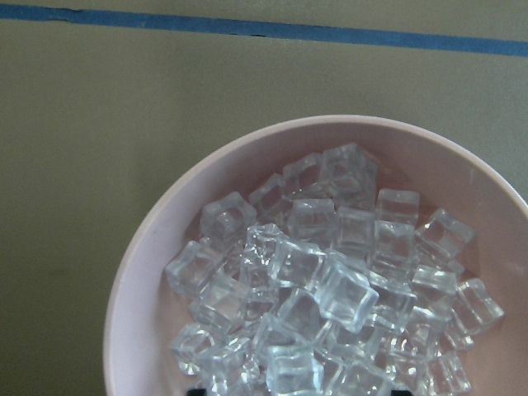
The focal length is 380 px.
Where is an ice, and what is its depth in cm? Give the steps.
Pixel: (195, 266)
Edge pixels: (173, 291), (208, 248)
Size in pixels = sqrt((208 - 173)^2 + (291 - 248)^2) = 55 px
Real size ≈ 2.9 cm
Distance from the camera = focal length * real size / size in pixels = 380 * 2.9 / 55 = 20.0 cm
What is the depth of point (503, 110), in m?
0.26
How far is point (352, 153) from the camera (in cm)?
18.9
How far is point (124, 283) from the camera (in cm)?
16.1
